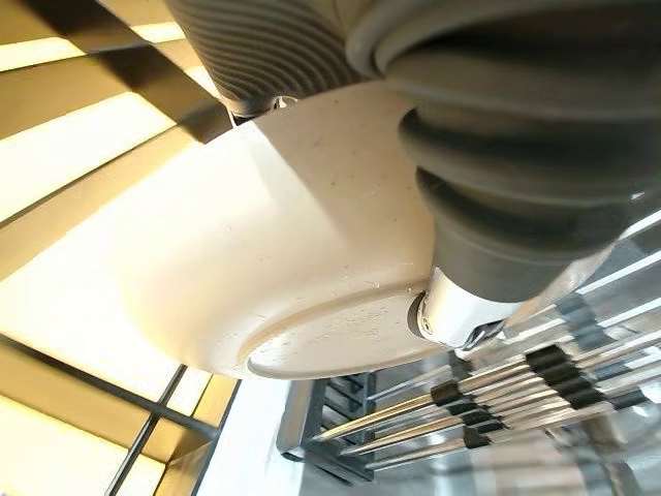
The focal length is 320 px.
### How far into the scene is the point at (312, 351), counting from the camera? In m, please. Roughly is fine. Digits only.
0.17

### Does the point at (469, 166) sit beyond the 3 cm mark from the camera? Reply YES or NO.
YES

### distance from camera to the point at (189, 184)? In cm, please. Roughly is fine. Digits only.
10

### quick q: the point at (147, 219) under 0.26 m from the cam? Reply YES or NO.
YES

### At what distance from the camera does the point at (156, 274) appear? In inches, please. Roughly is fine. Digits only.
4

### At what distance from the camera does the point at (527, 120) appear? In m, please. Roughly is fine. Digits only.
0.05

